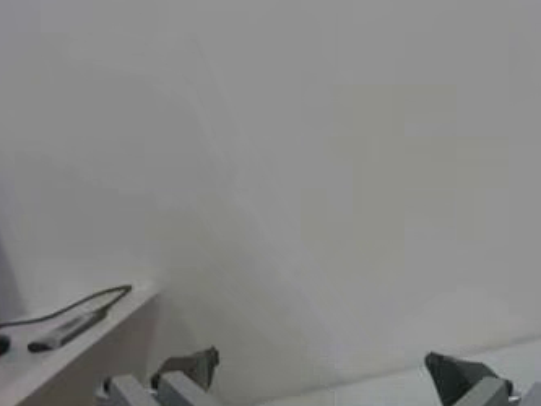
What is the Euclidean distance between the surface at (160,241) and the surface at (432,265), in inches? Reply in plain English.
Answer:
The 3D distance between the surface at (160,241) and the surface at (432,265) comes to 14.3 inches.
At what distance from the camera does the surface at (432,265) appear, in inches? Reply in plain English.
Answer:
Relative to the camera, the surface at (432,265) sits at a depth of 26.4 inches.
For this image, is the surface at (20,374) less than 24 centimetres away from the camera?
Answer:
Nope
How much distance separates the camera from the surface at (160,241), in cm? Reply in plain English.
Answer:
The surface at (160,241) appears at a camera distance of 73.6 centimetres.
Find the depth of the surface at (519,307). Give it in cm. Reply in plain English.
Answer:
The surface at (519,307) has a depth from the camera of 65.3 centimetres.
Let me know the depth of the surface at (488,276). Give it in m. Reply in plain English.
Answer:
In this image, the depth of the surface at (488,276) is roughly 0.657 metres.
